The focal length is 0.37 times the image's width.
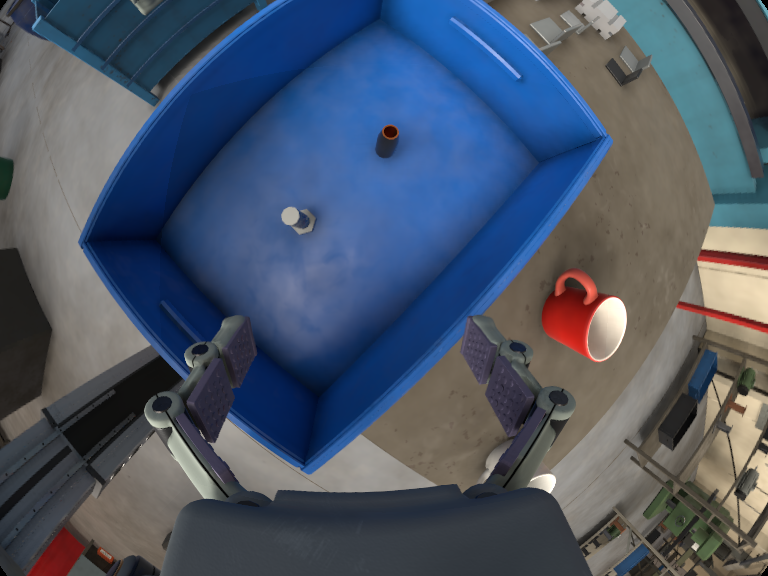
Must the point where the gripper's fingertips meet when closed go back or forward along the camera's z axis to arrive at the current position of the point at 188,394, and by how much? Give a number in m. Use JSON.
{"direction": "back", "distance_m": 0.058}

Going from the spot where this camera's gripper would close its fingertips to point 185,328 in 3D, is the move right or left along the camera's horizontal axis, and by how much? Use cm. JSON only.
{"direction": "left", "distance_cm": 16.8}

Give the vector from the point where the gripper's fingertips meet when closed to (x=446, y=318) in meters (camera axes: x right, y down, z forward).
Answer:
(0.061, 0.001, 0.083)

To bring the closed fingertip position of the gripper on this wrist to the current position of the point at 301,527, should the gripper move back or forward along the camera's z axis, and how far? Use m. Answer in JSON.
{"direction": "back", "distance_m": 0.103}

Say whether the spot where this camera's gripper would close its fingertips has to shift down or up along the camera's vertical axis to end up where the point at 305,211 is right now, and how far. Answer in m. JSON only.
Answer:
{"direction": "up", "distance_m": 0.104}

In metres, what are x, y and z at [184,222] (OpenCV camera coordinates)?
(-0.240, -0.079, 0.280)

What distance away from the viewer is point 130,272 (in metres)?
0.198

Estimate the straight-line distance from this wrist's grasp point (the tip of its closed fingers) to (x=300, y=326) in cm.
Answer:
19.5

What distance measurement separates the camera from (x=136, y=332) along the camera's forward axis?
111.5 cm

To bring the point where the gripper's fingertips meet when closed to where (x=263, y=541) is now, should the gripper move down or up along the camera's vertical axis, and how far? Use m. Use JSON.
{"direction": "down", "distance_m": 0.018}

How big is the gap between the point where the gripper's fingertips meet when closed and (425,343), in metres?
0.093

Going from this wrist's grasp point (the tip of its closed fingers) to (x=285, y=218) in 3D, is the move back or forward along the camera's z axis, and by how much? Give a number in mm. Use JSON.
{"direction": "forward", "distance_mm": 89}

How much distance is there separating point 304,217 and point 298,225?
0.012 m

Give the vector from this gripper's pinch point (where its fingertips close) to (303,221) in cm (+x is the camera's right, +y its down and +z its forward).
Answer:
(-6.3, -8.5, 11.7)

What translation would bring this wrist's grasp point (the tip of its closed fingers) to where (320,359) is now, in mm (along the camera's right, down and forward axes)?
(-62, 60, 183)

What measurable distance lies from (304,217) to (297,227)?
0.057 feet

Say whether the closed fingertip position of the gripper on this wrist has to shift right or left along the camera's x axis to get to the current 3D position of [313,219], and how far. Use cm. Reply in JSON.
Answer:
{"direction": "left", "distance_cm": 6.2}

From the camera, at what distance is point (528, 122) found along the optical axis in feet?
0.870

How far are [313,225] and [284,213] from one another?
0.207 feet

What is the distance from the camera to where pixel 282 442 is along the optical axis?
0.208 meters
